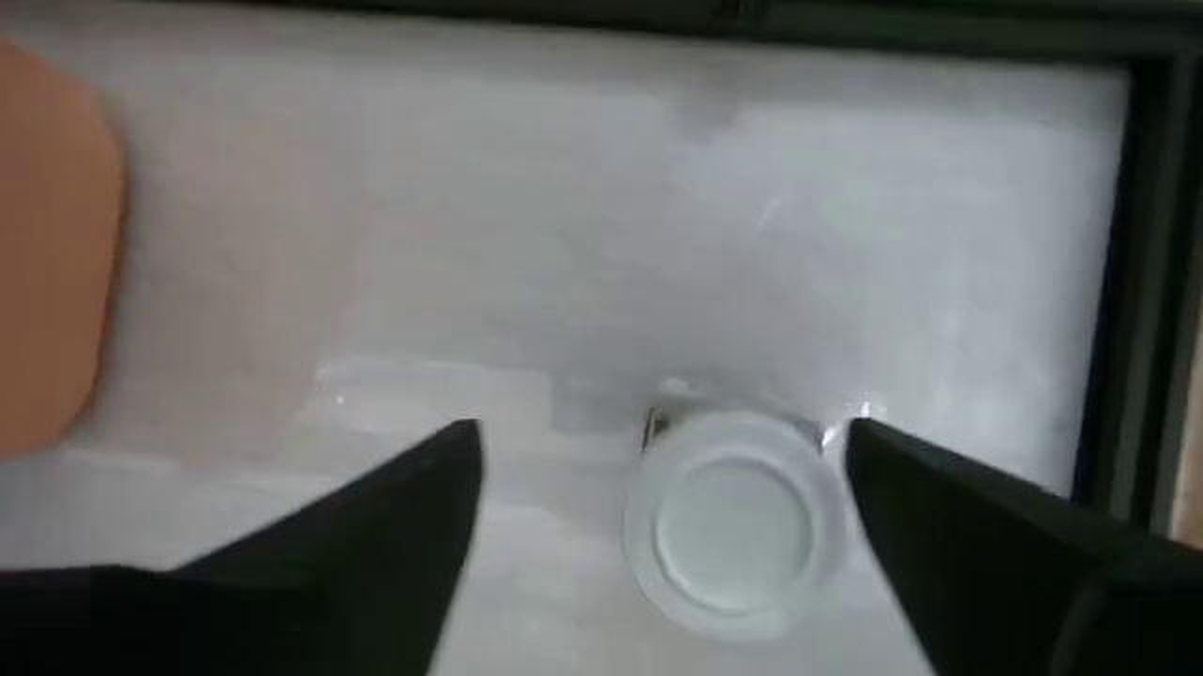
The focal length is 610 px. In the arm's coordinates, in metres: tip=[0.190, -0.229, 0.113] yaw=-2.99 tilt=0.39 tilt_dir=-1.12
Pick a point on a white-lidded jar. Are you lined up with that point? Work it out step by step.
White-lidded jar: pixel (732, 536)
Spot straight below the gripper: (666, 430)
Gap right in the image: about 0.014 m
Gap up in the image: about -0.021 m
Image right, in the arm's axes = (cos(yaw), sin(yaw)) = (cos(-2.99), sin(-2.99)) = (-0.989, -0.151)
Image up, in the arm's axes = (-sin(yaw), cos(yaw)) = (0.151, -0.989)
Move = gap right * image right + gap up * image up = 0.014 * (-0.989, -0.151) + (-0.021) * (0.151, -0.989) = (-0.017, 0.019) m
Target = tip + move = (0.190, -0.229) + (-0.017, 0.019) = (0.173, -0.210) m
Distance to move = sqrt((-0.017)^2 + 0.019^2) = 0.025 m
Lined up (within 0.02 m)? 0.025 >= 0.02, so no
